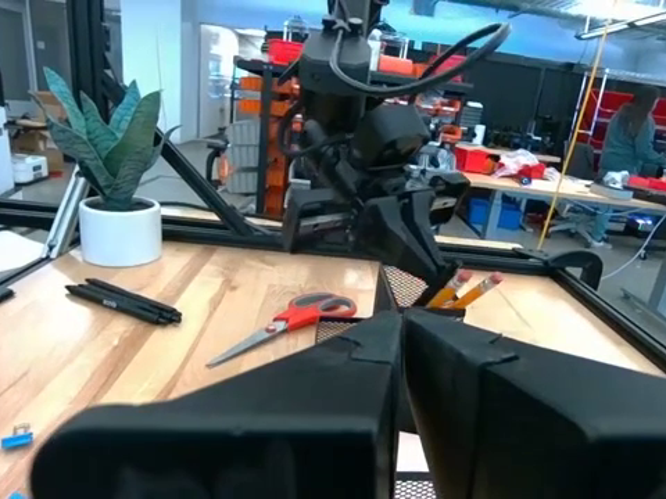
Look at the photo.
Depth reading at the point at <247, 107> (feet)? No need to be exact. Answer: 8 feet
What's the distance from my viewpoint to the point at <633, 221> (feet)? No need to be exact. Answer: 11 feet
Depth to the point at <421, 21>, please. Use feet. No need to be exact. Answer: 13 feet
Tell me by how much the point at <565, 79> is farther from the camera than the point at <43, 286>. Use feet. No need to be exact. Answer: 10 feet
For this image, is the camera closer to the point at <132, 232> or not, when compared with the point at <60, 307>? Answer yes or no. Answer: no
Based on this photo, what's the distance between the point at <247, 107> and the point at <132, 232> (feet)? No need to be exact. Answer: 7 feet
